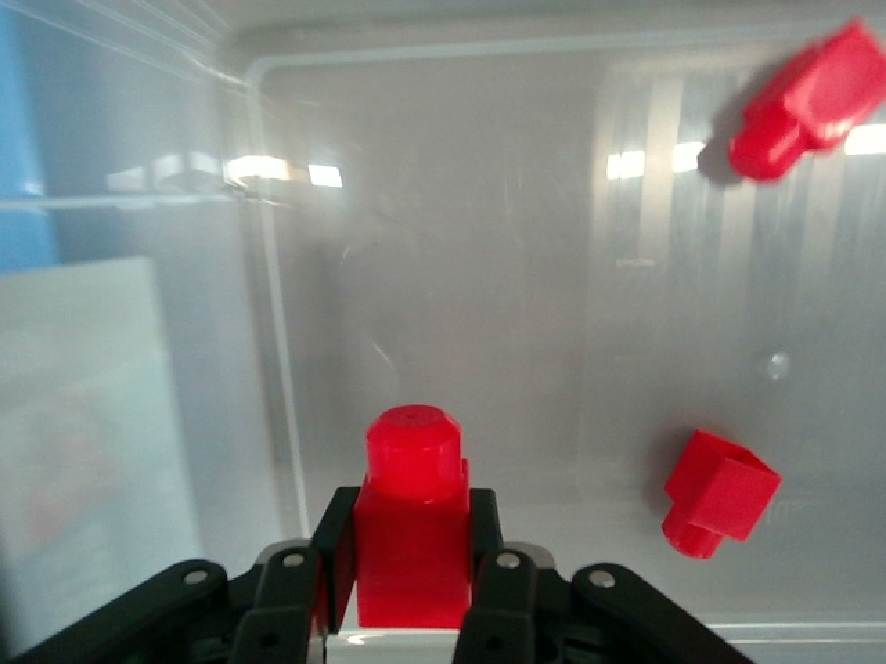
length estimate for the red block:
2 inches
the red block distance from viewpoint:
5 inches
